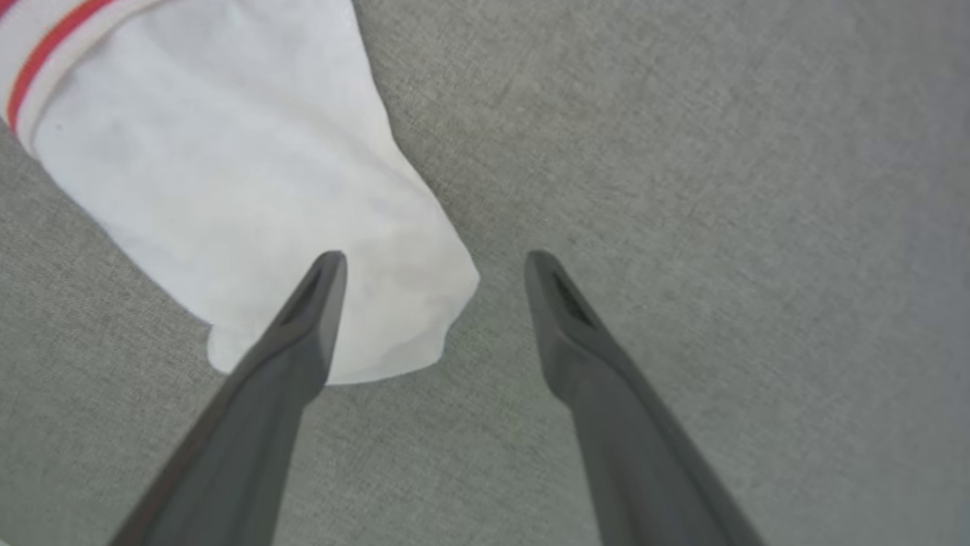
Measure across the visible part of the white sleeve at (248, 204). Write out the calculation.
True span ≈ 8.9 cm
Endpoints: (131, 257), (392, 139)
Apparent span = √((392 - 131)² + (257 - 139)²) = 286 px
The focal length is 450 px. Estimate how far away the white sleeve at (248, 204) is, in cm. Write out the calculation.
Depth = focal length · true span / apparent span = 450 · 8.9 / 286 = 14.0 cm
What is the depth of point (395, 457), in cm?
15.6
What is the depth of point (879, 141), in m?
0.160
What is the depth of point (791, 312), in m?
0.162
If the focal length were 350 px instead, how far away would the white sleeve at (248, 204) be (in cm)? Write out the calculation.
Depth = focal length · true span / apparent span = 350 · 8.9 / 286 = 10.9 cm
